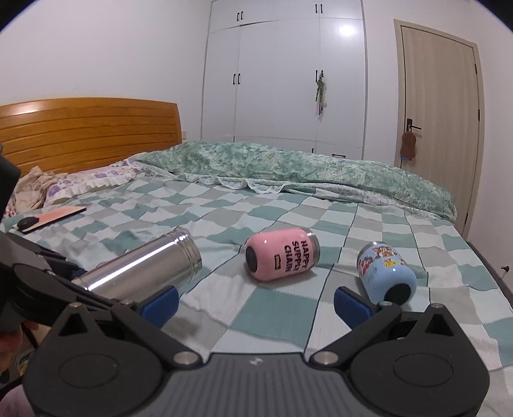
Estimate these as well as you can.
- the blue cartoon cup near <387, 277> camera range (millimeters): 294
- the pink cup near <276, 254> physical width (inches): 3.0
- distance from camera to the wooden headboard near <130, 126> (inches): 59.5
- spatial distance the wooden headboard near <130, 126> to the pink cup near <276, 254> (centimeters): 173.6
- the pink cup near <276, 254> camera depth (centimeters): 36.4
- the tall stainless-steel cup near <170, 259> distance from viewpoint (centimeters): 22.0
